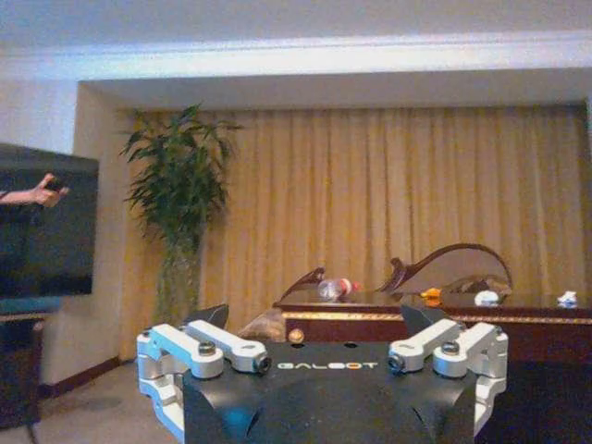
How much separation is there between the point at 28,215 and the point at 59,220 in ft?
0.555

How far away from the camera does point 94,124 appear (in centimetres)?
287.4

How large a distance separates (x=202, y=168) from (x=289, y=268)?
1.161 metres

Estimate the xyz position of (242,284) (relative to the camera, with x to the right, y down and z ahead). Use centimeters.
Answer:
(-48.8, 51.2, 321.0)

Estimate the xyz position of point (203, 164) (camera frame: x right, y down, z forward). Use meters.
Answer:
(-0.691, -0.456, 2.668)

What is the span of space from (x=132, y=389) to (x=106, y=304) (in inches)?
31.95

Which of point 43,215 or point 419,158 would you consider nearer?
point 43,215

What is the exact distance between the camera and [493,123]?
324.3 centimetres

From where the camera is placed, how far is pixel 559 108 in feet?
10.558

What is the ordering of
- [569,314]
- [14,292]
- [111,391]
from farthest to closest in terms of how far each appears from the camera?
[111,391], [14,292], [569,314]

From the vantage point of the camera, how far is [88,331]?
2799 millimetres

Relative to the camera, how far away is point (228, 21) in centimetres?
237.4

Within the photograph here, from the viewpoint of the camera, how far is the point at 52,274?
2264 millimetres

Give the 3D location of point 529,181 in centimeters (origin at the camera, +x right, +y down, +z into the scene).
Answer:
(201.8, -38.9, 315.6)

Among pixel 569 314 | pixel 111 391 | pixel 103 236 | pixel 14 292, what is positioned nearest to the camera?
pixel 569 314

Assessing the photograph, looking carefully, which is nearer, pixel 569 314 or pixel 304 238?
pixel 569 314

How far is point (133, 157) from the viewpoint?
2.747m

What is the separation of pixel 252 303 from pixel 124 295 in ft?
3.791

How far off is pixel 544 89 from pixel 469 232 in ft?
4.059

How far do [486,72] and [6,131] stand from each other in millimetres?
3504

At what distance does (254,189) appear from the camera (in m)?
3.293

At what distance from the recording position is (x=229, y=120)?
337.0 cm

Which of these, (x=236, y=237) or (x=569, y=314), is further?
(x=236, y=237)
